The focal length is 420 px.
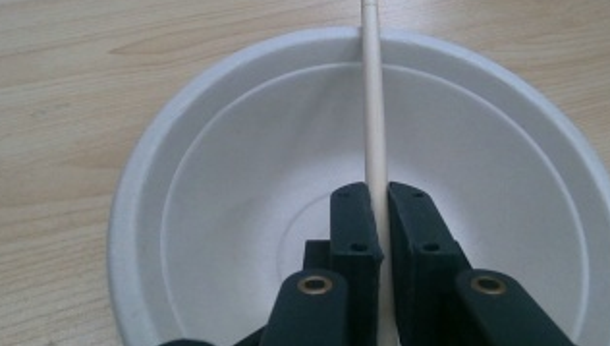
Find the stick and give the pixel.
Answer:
(371, 109)

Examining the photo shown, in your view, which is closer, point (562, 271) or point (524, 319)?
point (524, 319)

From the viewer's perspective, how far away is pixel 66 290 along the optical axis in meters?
0.139

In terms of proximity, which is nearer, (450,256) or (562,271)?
(450,256)

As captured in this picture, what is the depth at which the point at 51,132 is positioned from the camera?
173mm

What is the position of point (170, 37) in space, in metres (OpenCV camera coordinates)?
(-0.063, -0.064, 0.205)

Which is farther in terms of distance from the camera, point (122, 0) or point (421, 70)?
point (122, 0)

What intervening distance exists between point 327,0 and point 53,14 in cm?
13.3

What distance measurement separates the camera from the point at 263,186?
0.483 feet

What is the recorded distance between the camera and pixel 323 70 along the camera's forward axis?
13.9cm

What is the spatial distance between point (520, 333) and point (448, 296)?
0.018 metres

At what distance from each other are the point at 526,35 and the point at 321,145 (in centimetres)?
14.2

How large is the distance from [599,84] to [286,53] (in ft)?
0.559

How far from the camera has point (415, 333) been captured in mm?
77

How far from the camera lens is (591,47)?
0.217 meters

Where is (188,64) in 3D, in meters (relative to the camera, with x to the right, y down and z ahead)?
(-0.053, -0.049, 0.196)

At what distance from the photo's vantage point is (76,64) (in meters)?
0.193

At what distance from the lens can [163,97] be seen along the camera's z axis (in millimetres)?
185

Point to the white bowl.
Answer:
(215,215)
